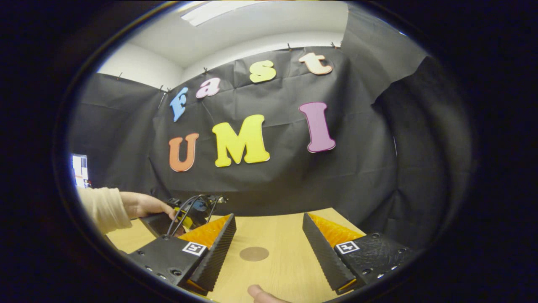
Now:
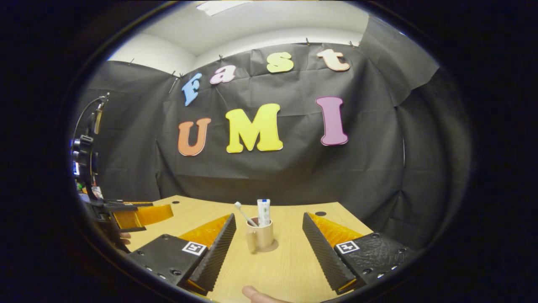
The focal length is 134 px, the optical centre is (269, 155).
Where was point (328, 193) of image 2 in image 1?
[321, 199]
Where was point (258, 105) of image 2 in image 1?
[243, 117]
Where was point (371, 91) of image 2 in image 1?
[356, 91]
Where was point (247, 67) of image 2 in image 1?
[231, 79]
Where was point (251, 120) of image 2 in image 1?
[237, 133]
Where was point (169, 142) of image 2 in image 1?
[161, 159]
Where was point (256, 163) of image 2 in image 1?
[244, 176]
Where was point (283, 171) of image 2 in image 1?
[272, 181]
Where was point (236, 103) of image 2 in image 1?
[222, 117]
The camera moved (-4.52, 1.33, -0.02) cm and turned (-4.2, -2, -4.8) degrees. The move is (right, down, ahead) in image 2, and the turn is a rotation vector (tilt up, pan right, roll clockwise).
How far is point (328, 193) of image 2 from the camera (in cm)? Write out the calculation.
Same point in image 1: (321, 199)
Lens distortion: too large to triangulate
Depth by eye ~ 66.6 cm
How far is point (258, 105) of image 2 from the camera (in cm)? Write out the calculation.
Same point in image 1: (243, 117)
Lens distortion: too large to triangulate
Depth by eye ~ 82.6 cm
